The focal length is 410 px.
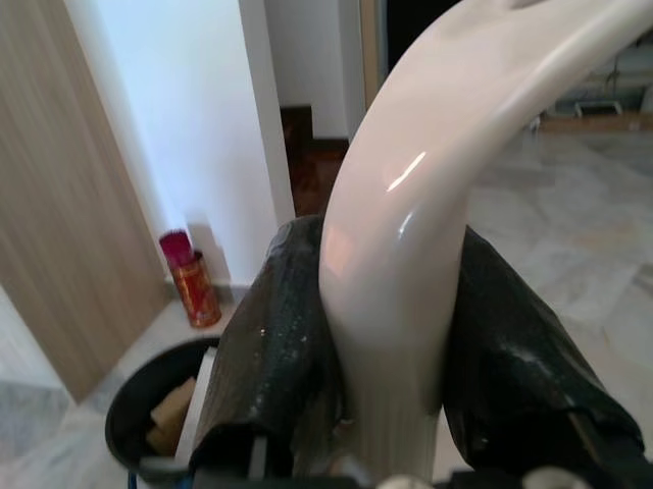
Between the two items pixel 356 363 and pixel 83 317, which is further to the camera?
pixel 83 317

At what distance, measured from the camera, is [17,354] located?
39.46 inches

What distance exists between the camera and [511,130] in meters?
0.07

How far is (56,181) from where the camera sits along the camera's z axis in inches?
38.30

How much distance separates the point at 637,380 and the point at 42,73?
4.984 ft

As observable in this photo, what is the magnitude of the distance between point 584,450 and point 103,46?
4.020 feet

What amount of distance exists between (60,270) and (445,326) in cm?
113.6

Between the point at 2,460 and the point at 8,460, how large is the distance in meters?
0.02

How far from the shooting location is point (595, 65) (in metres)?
0.07

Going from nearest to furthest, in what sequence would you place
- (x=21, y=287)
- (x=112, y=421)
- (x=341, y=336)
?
(x=341, y=336), (x=112, y=421), (x=21, y=287)

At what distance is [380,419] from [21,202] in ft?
3.55

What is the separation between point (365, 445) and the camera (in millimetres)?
71

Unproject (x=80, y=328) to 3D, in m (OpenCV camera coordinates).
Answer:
(-0.626, 0.226, 1.039)

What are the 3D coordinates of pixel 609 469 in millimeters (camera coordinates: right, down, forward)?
(50, 40, 72)

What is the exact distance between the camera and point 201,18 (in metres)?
0.93

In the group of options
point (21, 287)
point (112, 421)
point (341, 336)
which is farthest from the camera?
point (21, 287)

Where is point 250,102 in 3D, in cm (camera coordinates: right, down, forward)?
(-18.5, -33.8, 100.5)

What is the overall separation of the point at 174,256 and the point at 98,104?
448 millimetres

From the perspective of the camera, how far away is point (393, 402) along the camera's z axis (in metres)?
0.07

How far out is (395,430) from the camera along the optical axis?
69 millimetres

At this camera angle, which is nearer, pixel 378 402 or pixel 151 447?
pixel 378 402

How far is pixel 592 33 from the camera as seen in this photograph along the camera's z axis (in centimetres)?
6.4

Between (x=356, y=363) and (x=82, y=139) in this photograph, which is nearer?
(x=356, y=363)
